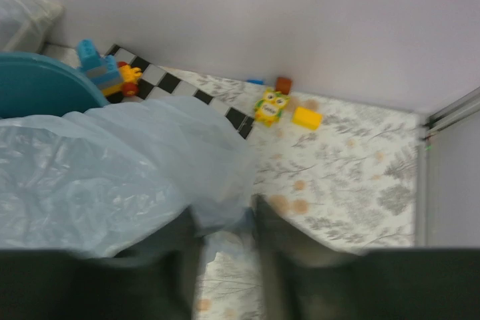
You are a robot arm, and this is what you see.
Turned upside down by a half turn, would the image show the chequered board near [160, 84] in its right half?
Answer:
Yes
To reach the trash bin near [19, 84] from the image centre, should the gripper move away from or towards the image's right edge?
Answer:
Away from
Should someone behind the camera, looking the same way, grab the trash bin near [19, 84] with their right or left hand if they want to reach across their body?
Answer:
Right
